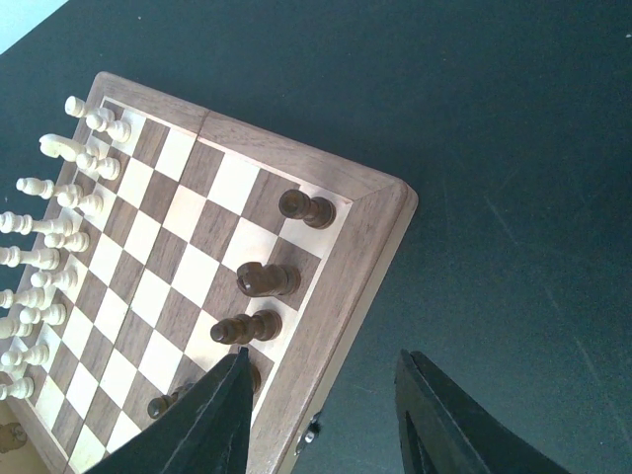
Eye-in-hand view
Which object lies further away from the lens, the point at <366, 66> or the point at <403, 383>? the point at <366, 66>
Work out how far the point at <403, 383> is from the point at <366, 66>. A rough figure will do. Write numbers in words. twenty centimetres
Find the depth of the point at <288, 256>. A rough figure will do. Write numbers in words. twenty-one centimetres
